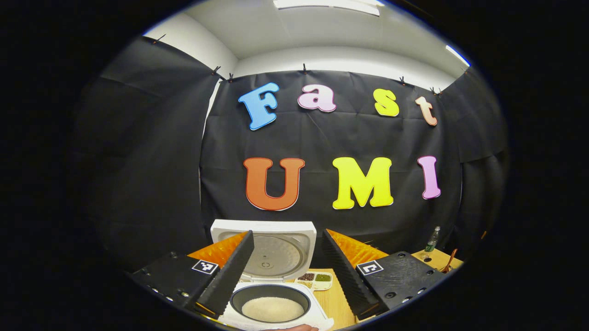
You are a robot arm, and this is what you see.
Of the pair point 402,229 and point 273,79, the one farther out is point 273,79.
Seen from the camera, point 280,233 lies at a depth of 0.28 m.
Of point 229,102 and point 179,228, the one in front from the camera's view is point 179,228.
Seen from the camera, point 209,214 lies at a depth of 0.71 m.
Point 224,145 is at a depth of 0.77 m.
